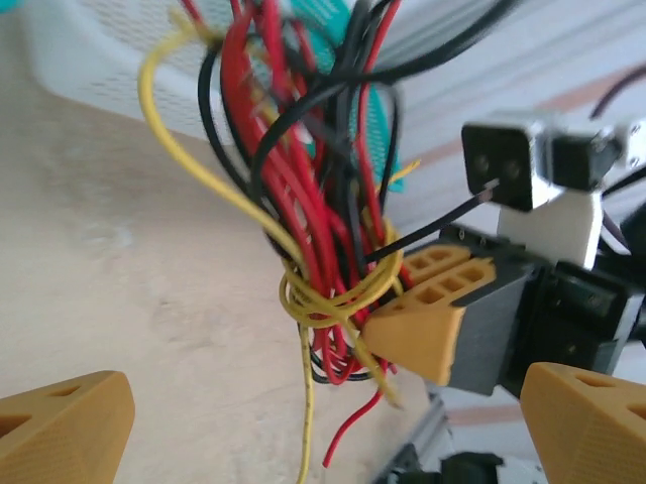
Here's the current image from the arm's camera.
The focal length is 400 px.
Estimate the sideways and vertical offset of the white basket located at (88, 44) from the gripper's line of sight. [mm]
left by 126 millimeters; up by 74 millimeters
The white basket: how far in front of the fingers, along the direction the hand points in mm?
about 163 millimeters
